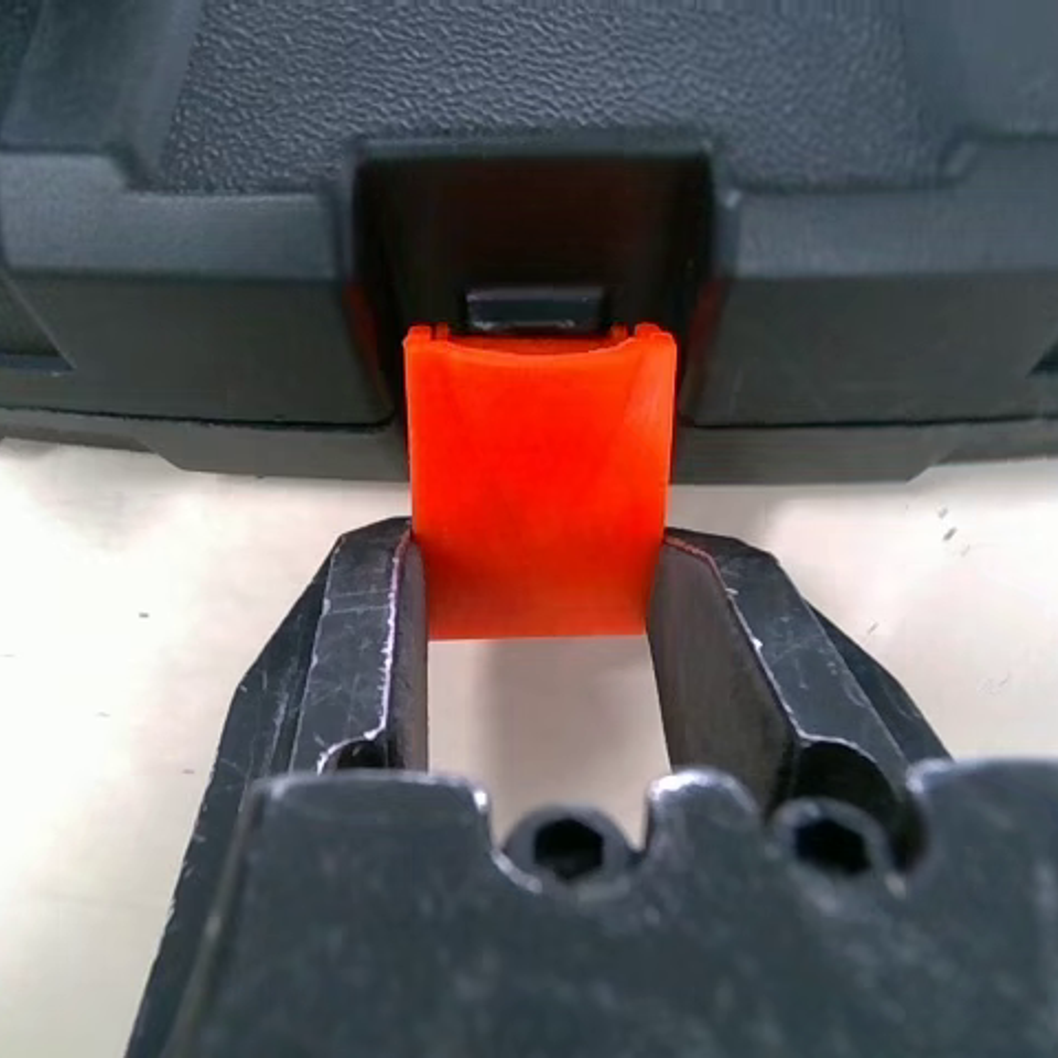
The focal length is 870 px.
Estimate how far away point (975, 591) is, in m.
0.128
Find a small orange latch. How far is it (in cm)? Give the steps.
Location: (538, 435)
Edges: (414, 483), (667, 480)
Apparent size = sqrt((667 - 414)**2 + (483 - 480)**2) = 253 px
Real size ~ 2.6 cm
Depth = focal length * real size / apparent size = 870 * 2.6 / 253 = 8.9 cm
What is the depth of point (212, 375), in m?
0.097
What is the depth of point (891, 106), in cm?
7.8
